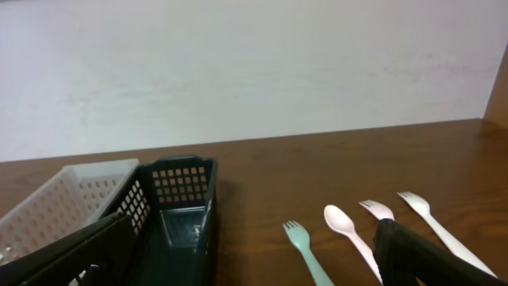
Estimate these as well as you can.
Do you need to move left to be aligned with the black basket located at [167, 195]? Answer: yes
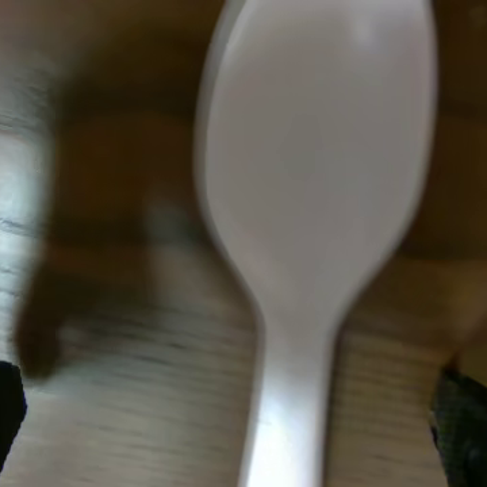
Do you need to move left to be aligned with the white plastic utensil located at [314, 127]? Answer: no
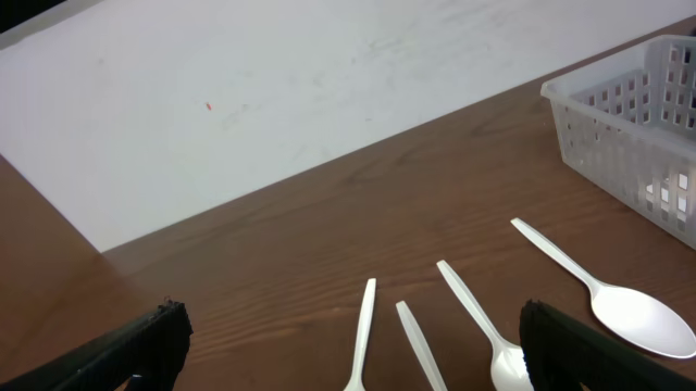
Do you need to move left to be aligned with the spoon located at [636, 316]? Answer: no
